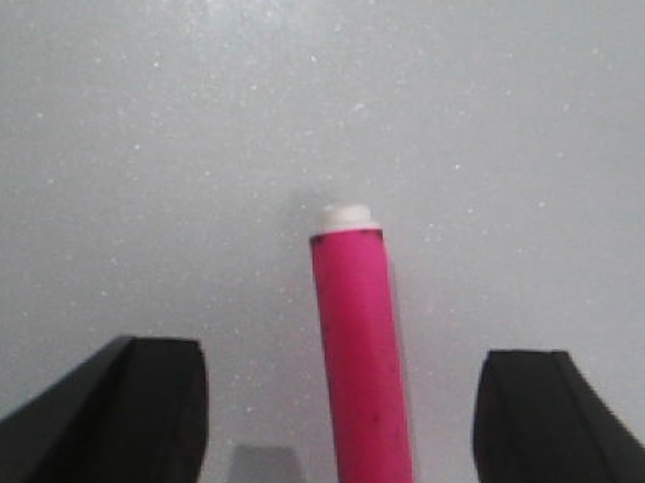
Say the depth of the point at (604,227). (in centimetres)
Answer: ~16.5 cm
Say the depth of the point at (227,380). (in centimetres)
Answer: ~16.8 cm
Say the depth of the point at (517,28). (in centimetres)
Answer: ~17.0 cm
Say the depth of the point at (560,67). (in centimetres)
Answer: ~16.8 cm
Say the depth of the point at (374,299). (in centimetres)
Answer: ~15.1 cm
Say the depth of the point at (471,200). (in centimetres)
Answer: ~16.7 cm
